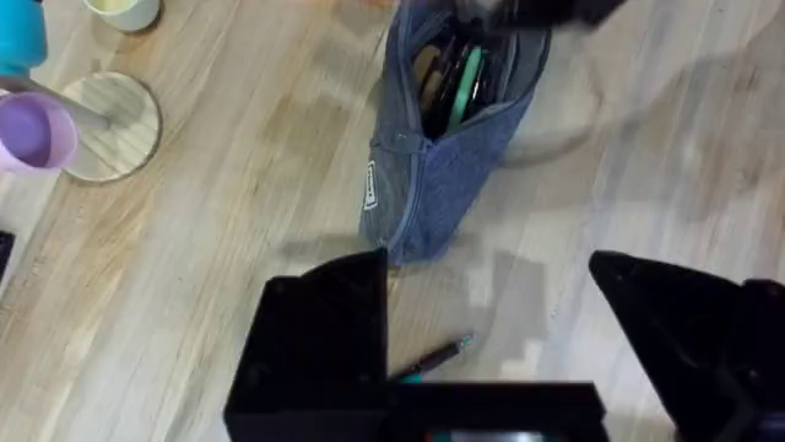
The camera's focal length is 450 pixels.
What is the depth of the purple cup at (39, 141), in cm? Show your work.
Real span ≈ 5.4 cm
Edges: (39, 93), (39, 170)
Span in the image = 170 − 93 = 77 px
Distance from the camera = focal length × real span ÷ span in the image = 450 × 5.4 ÷ 77 = 31.6 cm
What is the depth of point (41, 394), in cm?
38.2
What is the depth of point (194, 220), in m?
0.398
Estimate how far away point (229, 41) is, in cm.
41.7
